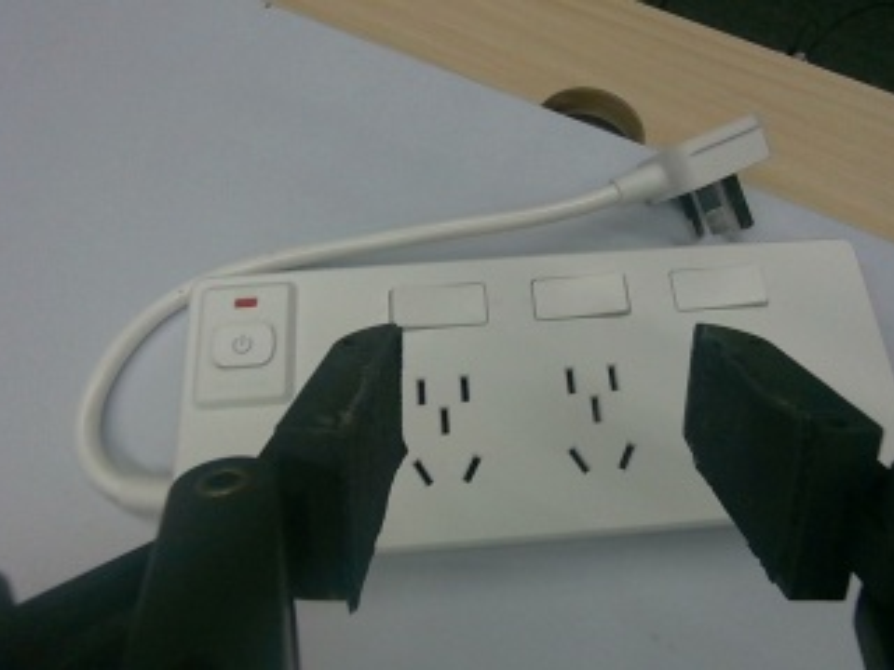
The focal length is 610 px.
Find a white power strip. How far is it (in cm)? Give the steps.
Pixel: (551, 339)
Edges: (532, 257), (549, 536)
Span in pixels = √((549 - 532)² + (536 - 257)²) = 280 px
Physical span ≈ 8.4 cm
Depth = focal length × physical span / span in pixels = 610 × 8.4 / 280 = 18.3 cm
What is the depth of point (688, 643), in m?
0.178
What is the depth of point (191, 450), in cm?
17.2
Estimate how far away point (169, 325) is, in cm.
20.8
